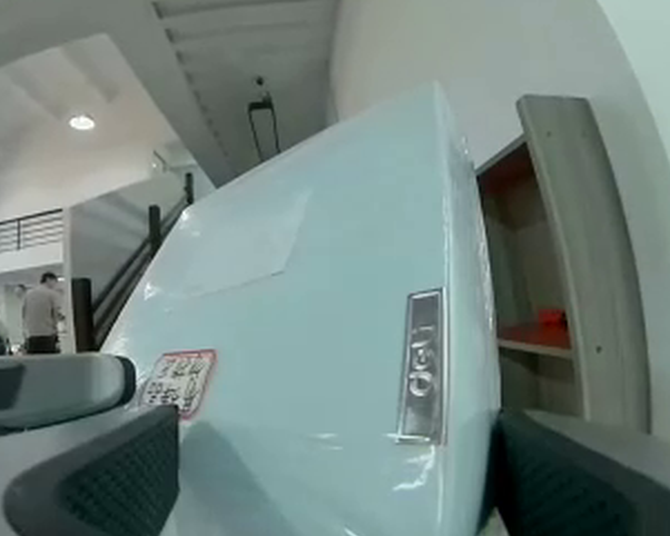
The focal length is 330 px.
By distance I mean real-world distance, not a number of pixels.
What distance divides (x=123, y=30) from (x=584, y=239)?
2352mm

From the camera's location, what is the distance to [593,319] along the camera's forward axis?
348 millimetres

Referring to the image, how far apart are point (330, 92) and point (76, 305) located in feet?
10.37

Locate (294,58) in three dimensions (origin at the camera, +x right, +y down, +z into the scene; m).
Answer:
(-0.316, -1.611, 2.312)

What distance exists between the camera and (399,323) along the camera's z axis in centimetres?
9.2

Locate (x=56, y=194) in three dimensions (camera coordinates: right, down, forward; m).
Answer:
(-5.793, -1.456, 5.749)

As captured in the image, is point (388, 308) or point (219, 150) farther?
point (219, 150)

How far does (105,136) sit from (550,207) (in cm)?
779.9

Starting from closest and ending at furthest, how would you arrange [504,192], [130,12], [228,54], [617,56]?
[617,56] < [504,192] < [130,12] < [228,54]

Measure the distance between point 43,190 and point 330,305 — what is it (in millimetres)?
8455

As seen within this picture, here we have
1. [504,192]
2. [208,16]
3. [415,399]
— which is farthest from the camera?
[208,16]

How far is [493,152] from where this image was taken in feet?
2.17

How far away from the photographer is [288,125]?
3.23 meters

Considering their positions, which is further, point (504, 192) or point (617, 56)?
point (504, 192)

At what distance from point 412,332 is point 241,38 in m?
2.61

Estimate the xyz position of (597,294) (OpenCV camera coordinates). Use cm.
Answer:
(32.4, 3.7, 35.2)

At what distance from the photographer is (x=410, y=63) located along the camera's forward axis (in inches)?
38.80

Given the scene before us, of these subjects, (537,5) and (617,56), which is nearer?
(617,56)

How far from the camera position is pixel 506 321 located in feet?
1.96

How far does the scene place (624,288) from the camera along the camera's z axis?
35.7cm

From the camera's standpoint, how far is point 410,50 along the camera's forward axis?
3.145 ft

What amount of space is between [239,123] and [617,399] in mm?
3441

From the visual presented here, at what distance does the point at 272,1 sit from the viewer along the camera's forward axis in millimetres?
1733
